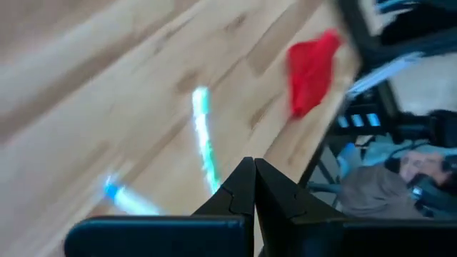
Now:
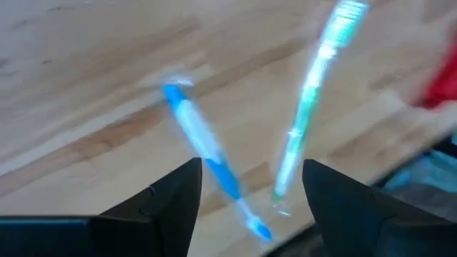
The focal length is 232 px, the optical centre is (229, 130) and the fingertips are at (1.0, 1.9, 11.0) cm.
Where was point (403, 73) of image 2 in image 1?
[268, 105]
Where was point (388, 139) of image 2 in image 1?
[287, 150]
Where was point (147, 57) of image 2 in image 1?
[83, 175]
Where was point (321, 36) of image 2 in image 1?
[193, 113]
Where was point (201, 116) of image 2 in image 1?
[137, 194]
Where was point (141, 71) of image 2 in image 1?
[83, 185]
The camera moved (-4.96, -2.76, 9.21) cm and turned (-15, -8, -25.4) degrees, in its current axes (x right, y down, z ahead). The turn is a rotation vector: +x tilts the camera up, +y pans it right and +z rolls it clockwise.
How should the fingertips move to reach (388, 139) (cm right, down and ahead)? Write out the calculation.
Match in image 1: (287, 150)
Lens distortion: small
Corrected for the turn = (287, 150) rotated by (15, 8, 25.4) degrees = (320, 122)
Disparity in x = 320 - 388 = -68 px
Pixels from centre = 320 - 229 = 91 px
Depth = (focal length × move right - pixels from centre × move ahead) / disparity = (232 × (-4.96) - 91 × 9.21) / (-68) = (-1150.72 - 838.11) / (-68) = -1988.83 / (-68) = 29.2 cm
Right of the camera = (x - centre x) × depth / focal length = (388 - 229) × 29.2 / 232 = 20.0 cm
Down from the camera = (y - centre y) × depth / focal length = (139 - 130) × 29.2 / 232 = 1.1 cm
From the fingertips = (right, down, depth) - fingertips = (20.0, 1.1, 29.2) - (1.0, 1.9, 11.0) = (19.0, -0.8, 18.2) cm
Between the fingers? no
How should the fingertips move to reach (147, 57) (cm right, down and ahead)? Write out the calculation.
Match in image 1: (83, 175)
Lens distortion: small, but the point shifts too little to triangulate reliably
Estimated depth ≈ 13.9 cm
Right of the camera = (x - centre x) × depth / focal length = (147 - 229) × 13.9 / 232 = -4.9 cm
Down from the camera = (y - centre y) × depth / focal length = (57 - 130) × 13.9 / 232 = -4.4 cm
From the fingertips = (right, down, depth) - fingertips = (-4.9, -4.4, 13.9) - (1.0, 1.9, 11.0) = (-5.9, -6.3, 2.9) cm
Between the fingers? no
